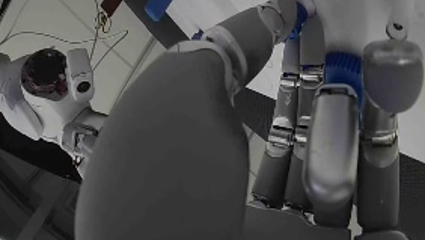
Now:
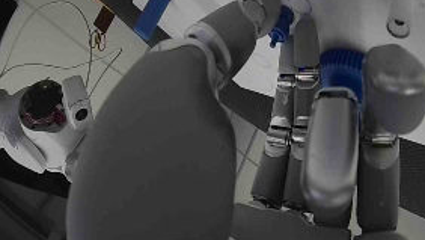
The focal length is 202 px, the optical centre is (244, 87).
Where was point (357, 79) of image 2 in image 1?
[358, 81]
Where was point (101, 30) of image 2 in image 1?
[107, 13]
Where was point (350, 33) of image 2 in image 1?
[353, 38]
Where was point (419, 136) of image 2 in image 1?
[413, 151]
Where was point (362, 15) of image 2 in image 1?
[364, 21]
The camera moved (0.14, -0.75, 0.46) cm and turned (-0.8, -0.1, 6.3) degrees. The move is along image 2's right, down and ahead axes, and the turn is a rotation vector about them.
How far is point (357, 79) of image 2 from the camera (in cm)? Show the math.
In image 1: (358, 81)
Lens distortion: too large to triangulate
Depth ≈ 11.0 cm
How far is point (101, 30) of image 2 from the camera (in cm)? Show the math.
In image 1: (107, 13)
Lens distortion: too large to triangulate
Depth ≈ 97.9 cm
